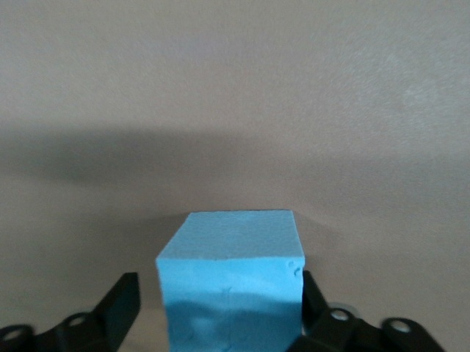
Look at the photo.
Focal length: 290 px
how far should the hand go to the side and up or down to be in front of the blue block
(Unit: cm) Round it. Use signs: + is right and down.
1, -3
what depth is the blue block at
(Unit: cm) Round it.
11
